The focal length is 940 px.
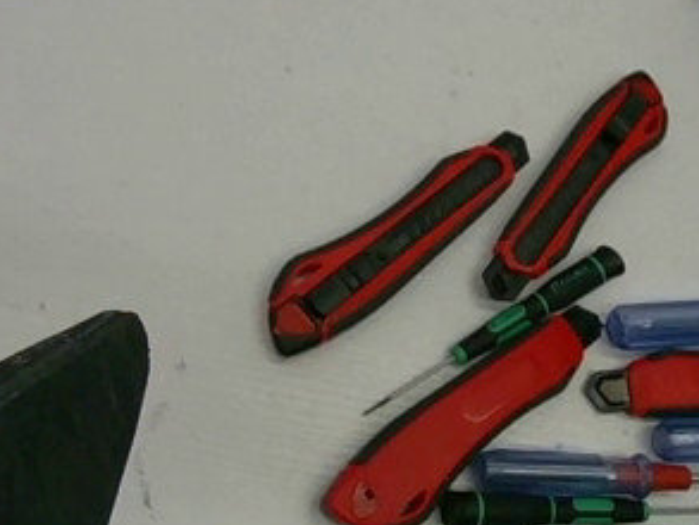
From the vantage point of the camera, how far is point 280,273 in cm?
41.4

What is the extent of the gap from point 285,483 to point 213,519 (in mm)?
32

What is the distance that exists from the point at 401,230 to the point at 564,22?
169 mm

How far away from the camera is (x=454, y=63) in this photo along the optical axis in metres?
0.479

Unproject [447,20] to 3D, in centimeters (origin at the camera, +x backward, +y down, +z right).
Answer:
(-48.6, -12.8, 5.2)

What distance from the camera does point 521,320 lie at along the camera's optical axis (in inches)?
16.86

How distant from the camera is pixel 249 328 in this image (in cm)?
41.5

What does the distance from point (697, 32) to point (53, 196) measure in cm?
36.0

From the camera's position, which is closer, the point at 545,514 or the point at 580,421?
the point at 545,514

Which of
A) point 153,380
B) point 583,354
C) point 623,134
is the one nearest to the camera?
point 153,380

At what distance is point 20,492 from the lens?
0.375 feet

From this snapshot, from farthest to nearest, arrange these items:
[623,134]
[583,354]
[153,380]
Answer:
[623,134] → [583,354] → [153,380]

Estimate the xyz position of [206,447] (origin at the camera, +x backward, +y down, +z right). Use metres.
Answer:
(-0.396, 0.076, -0.058)

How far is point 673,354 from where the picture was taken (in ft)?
1.432

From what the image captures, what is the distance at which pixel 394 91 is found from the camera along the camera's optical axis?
466 millimetres

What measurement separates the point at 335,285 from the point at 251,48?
131 mm

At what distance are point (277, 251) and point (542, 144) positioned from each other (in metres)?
0.150

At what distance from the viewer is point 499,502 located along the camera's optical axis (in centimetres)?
39.7

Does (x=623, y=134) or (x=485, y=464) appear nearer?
(x=485, y=464)

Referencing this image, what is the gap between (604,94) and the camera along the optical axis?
475 millimetres

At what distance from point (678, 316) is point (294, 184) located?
194mm

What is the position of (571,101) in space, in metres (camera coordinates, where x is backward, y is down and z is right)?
(-0.486, -0.086, 0.119)
